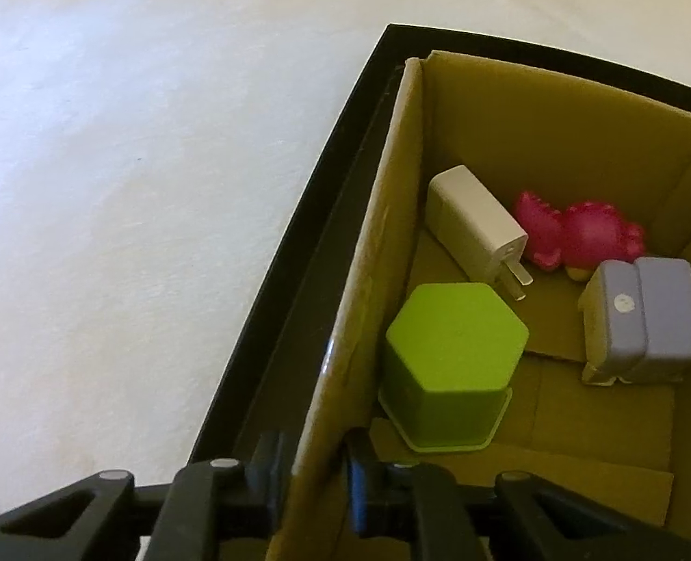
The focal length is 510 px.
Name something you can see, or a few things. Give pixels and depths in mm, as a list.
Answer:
- cardboard box (364, 287): 141 mm
- pink toy (583, 232): 194 mm
- grey block (648, 315): 171 mm
- green hexagonal block (450, 366): 156 mm
- white charger (474, 229): 193 mm

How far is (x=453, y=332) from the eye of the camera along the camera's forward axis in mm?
162

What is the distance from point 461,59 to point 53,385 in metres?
0.26

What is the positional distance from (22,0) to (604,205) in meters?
0.68

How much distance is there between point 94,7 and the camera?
424 millimetres

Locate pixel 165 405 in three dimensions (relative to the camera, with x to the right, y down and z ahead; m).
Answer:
(-0.088, 0.060, 0.233)

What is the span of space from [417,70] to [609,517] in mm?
152

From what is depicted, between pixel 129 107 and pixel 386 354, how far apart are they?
0.931ft

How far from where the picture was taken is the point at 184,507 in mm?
75

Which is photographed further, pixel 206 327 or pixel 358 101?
pixel 358 101

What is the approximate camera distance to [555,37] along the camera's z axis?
1.005ft

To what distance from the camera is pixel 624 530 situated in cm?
6.7

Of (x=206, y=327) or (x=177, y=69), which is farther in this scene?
(x=177, y=69)

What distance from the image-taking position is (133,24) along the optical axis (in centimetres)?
39.0

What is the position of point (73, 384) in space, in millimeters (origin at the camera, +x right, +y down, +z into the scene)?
(-147, 55, 245)

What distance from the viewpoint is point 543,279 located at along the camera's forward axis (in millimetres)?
218

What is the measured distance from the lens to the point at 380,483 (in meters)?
0.10
